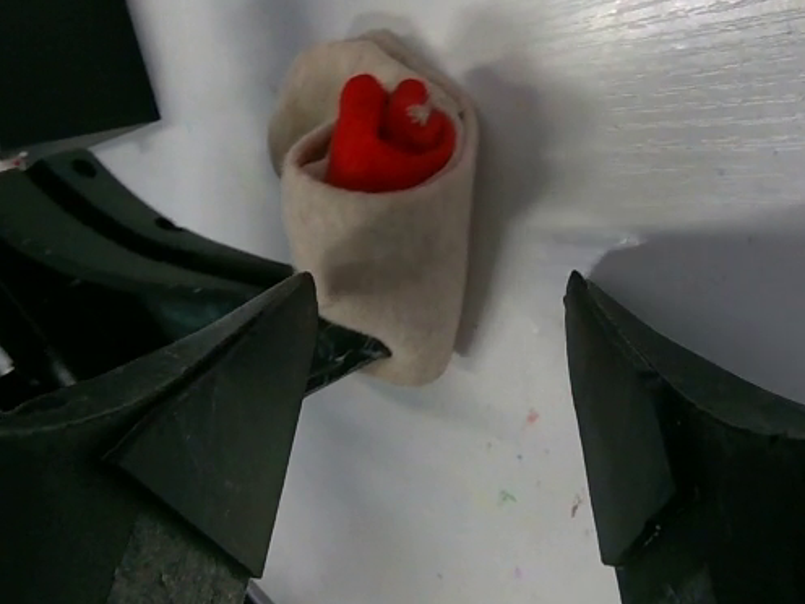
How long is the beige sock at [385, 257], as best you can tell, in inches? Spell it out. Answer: three inches
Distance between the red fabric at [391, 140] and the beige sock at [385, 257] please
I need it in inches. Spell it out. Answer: one inch
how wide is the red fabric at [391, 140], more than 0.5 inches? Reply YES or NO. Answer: YES
